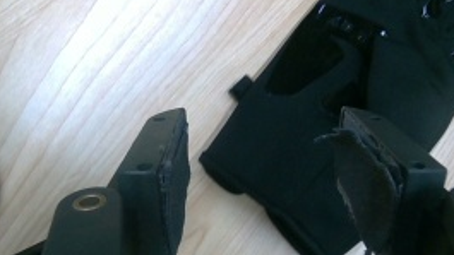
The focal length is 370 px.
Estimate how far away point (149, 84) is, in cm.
19.0
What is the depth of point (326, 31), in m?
0.20
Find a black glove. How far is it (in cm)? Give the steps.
Location: (396, 47)
Endpoints: (300, 24), (434, 141)
Apparent size = √((434 - 300)² + (141 - 24)²) = 178 px
Actual size ≈ 9.5 cm
Distance from the camera = focal length × actual size / apparent size = 370 × 9.5 / 178 = 19.7 cm
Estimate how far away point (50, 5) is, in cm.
19.2
